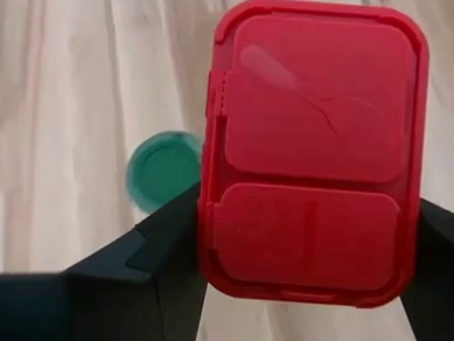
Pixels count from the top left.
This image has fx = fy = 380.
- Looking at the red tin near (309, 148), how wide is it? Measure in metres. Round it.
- Looks like 0.05 metres.
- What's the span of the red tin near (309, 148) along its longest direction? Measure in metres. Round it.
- Looks like 0.06 metres.
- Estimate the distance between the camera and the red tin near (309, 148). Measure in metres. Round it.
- 0.08 metres.
